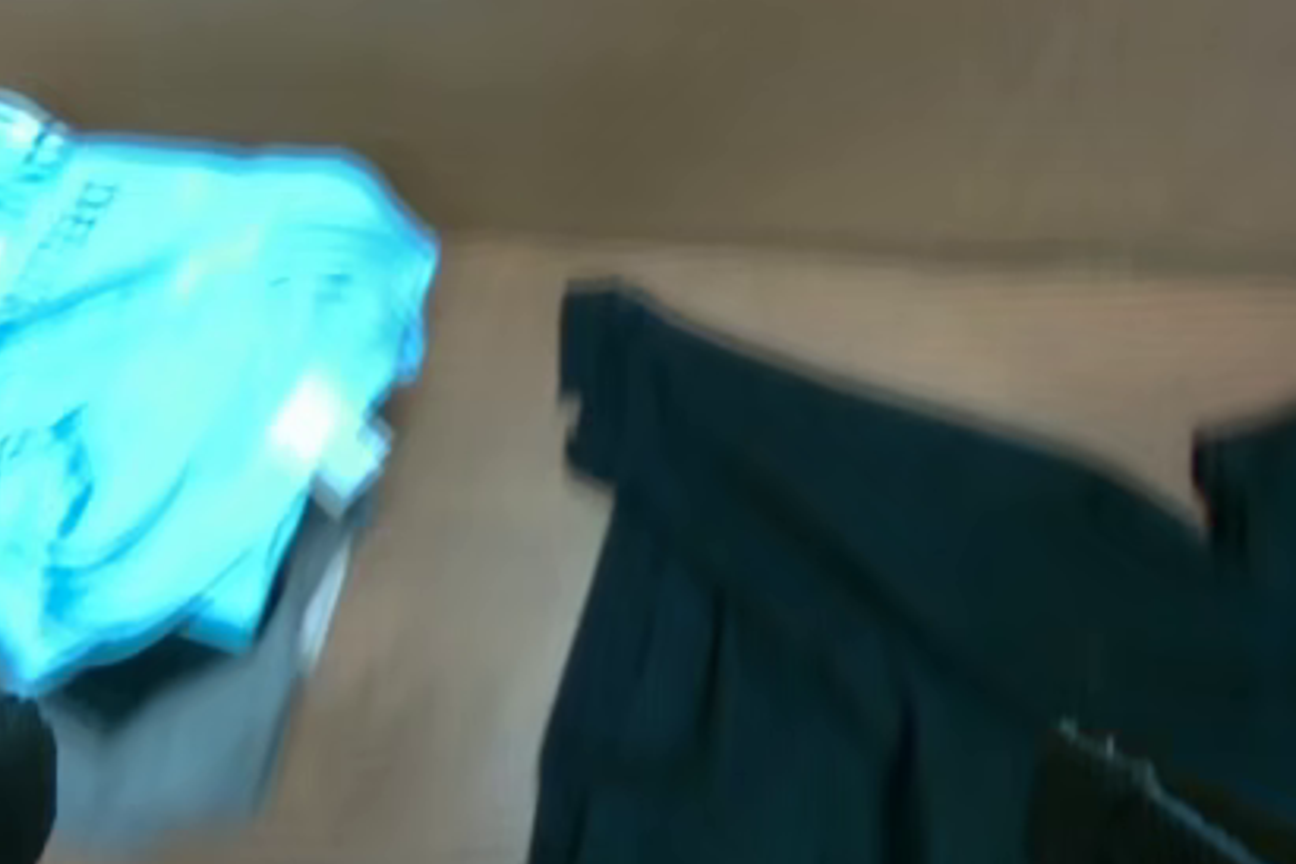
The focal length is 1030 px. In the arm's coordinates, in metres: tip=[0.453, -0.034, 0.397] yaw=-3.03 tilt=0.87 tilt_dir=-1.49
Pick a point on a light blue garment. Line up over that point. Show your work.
Light blue garment: at (89, 420)
Spot straight below the gripper: (509, 824)
Offset right in the image ≈ -0.153 m
Offset up in the image ≈ 0.129 m
Image right, in the arm's axes = (cos(yaw), sin(yaw)) = (cos(-3.03), sin(-3.03)) = (-0.994, -0.111)
Image up, in the arm's axes = (-sin(yaw), cos(yaw)) = (0.111, -0.994)
Move = offset right · image right + offset up · image up = -0.153 · (-0.994, -0.111) + 0.129 · (0.111, -0.994) = (0.166, -0.111) m
Target = tip + move = (0.453, -0.034) + (0.166, -0.111) = (0.619, -0.145) m
Distance to move = √(0.166² + (-0.111)²) = 0.200 m
Lined up before moving (within 0.02 m)? 0.200 ≥ 0.02, so no
